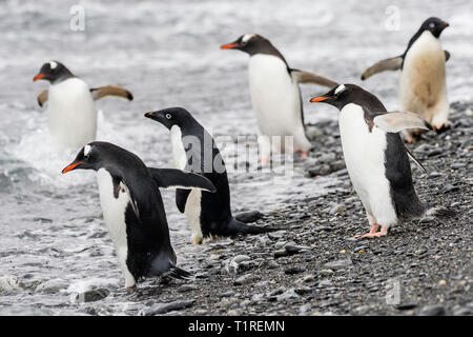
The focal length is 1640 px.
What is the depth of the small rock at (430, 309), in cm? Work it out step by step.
Endpoints: (420, 310), (445, 310)
True span ≈ 11.9 cm
Span in pixels = 445 - 420 = 25 px
Distance from the camera = focal length * true span / span in pixels = 1640 * 11.9 / 25 = 780.6 cm
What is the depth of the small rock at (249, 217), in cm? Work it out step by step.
Endpoints: (235, 218), (263, 215)
True span ≈ 23.2 cm
Span in pixels = sqrt((263 - 235)^2 + (218 - 215)^2) = 28 px
Distance from the camera = focal length * true span / span in pixels = 1640 * 23.2 / 28 = 1358.9 cm
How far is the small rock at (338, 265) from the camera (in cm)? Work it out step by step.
Endpoints: (324, 267), (352, 261)
True span ≈ 16.6 cm
Span in pixels = sqrt((352 - 324)^2 + (267 - 261)^2) = 29 px
Distance from the camera = focal length * true span / span in pixels = 1640 * 16.6 / 29 = 938.8 cm
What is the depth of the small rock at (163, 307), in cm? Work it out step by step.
Endpoints: (139, 312), (194, 303)
True span ≈ 30.9 cm
Span in pixels = sqrt((194 - 139)^2 + (312 - 303)^2) = 56 px
Distance from the camera = focal length * true span / span in pixels = 1640 * 30.9 / 56 = 904.9 cm
